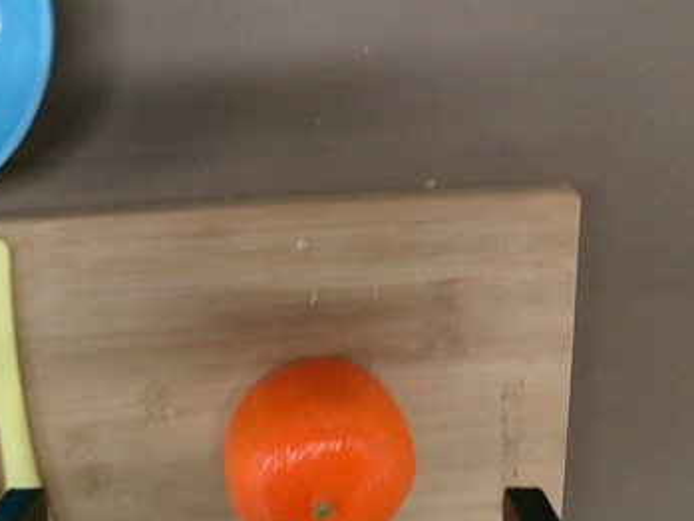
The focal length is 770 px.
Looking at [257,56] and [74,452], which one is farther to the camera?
[74,452]

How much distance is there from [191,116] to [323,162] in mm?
56

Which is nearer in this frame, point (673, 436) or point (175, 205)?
point (175, 205)

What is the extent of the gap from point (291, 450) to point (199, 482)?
0.08 meters

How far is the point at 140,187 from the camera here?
310mm

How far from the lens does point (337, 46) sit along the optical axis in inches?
11.77

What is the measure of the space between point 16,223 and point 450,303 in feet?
0.58

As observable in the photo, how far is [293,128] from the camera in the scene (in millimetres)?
308

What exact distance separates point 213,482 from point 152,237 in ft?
0.38

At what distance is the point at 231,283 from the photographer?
1.027 ft

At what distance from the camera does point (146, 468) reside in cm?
33.8

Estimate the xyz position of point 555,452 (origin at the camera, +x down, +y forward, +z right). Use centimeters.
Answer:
(8.6, 35.6, 9.4)

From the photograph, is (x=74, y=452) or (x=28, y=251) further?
(x=74, y=452)

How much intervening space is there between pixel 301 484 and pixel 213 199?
116 millimetres

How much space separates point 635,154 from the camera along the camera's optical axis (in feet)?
1.07

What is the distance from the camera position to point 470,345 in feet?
1.09

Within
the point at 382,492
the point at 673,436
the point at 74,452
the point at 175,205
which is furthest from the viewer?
the point at 673,436

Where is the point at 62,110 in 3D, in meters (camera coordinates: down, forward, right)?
(-0.059, 0.298, -0.112)

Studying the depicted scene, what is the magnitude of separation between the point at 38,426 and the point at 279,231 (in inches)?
5.22

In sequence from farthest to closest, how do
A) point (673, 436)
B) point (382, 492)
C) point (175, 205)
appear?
point (673, 436) → point (175, 205) → point (382, 492)

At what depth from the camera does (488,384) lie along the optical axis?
34.0 centimetres

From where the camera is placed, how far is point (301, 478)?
281 millimetres

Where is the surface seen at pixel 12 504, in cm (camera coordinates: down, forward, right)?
(4.5, 14.2, -6.1)
